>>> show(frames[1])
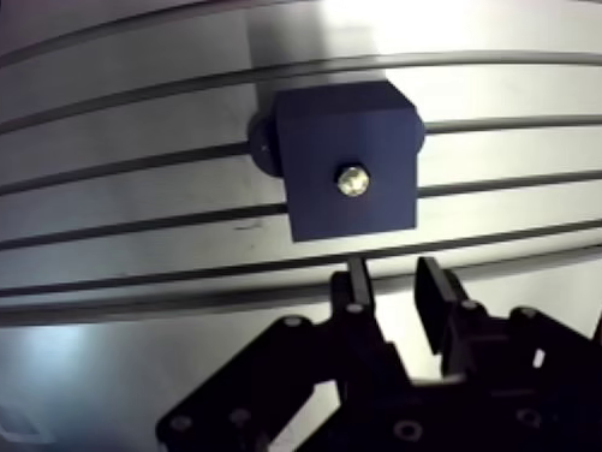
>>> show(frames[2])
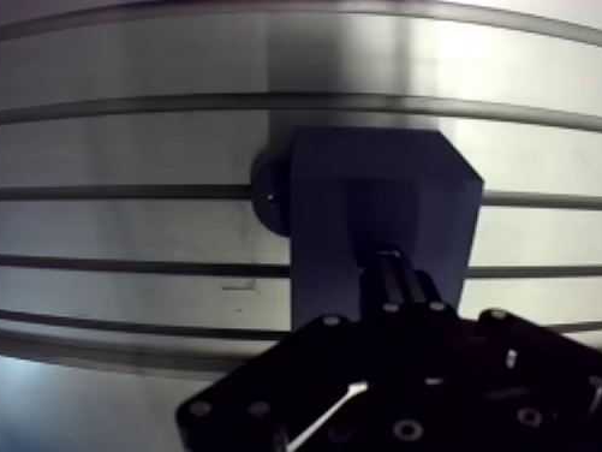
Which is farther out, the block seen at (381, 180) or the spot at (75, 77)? I think the spot at (75, 77).
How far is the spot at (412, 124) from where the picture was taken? Roughly 0.228 meters.
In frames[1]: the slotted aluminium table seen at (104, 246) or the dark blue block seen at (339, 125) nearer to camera The dark blue block is closest.
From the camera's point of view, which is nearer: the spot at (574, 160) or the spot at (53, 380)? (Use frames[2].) The nearer one is the spot at (574, 160).
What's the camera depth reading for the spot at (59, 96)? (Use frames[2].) Close to 0.222 meters.
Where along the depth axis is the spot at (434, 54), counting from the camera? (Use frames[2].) 0.210 meters.
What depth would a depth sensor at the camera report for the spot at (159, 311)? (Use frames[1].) 0.373 meters, roughly.
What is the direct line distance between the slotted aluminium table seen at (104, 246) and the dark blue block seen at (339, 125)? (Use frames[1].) That's roughly 0.220 meters.
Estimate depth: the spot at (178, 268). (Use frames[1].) The depth is 0.360 meters.
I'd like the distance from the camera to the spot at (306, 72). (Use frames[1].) Roughly 0.293 meters from the viewpoint.
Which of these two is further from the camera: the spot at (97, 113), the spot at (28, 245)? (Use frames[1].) Farther: the spot at (28, 245)
